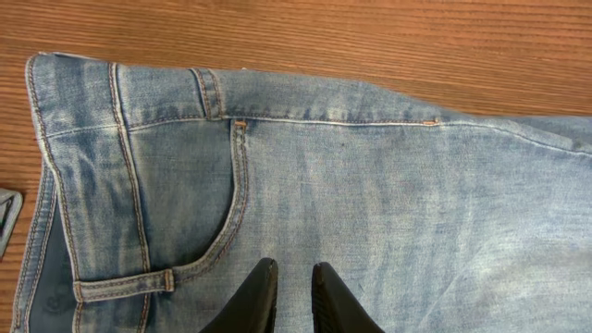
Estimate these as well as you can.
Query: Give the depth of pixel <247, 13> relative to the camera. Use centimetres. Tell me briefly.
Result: From the lens, pixel <247, 13> is about 25.2 cm away.
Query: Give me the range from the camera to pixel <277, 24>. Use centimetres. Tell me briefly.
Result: Pixel <277, 24> is at a depth of 25.5 cm.
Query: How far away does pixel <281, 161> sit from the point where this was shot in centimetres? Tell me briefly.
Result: The camera's distance to pixel <281, 161> comes out to 23.6 cm.
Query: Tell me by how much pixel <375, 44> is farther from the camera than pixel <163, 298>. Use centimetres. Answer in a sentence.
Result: The distance from the camera to pixel <375, 44> exceeds that to pixel <163, 298> by 5.1 cm.
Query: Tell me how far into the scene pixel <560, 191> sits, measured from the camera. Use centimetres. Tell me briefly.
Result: From the lens, pixel <560, 191> is about 27.4 cm away.
